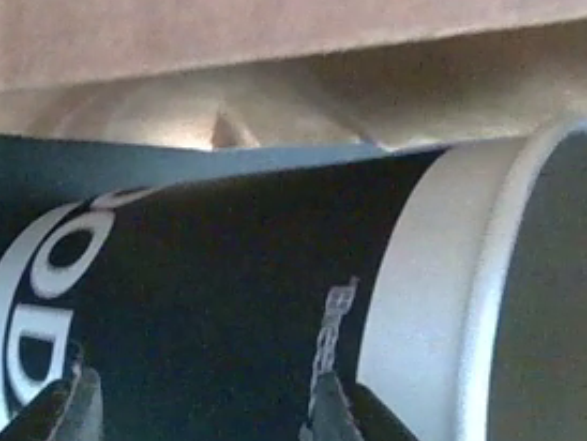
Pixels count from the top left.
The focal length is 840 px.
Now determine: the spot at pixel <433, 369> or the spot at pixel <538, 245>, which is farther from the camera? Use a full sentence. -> Measured from the camera, the farther of the spot at pixel <433, 369> and the spot at pixel <538, 245> is the spot at pixel <538, 245>.
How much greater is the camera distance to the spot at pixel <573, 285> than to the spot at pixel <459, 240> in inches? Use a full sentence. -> The front-to-back separation from the spot at pixel <459, 240> back to the spot at pixel <573, 285> is 1.7 inches.
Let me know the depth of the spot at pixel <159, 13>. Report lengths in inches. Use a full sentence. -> Relative to the camera, the spot at pixel <159, 13> sits at a depth of 3.3 inches.
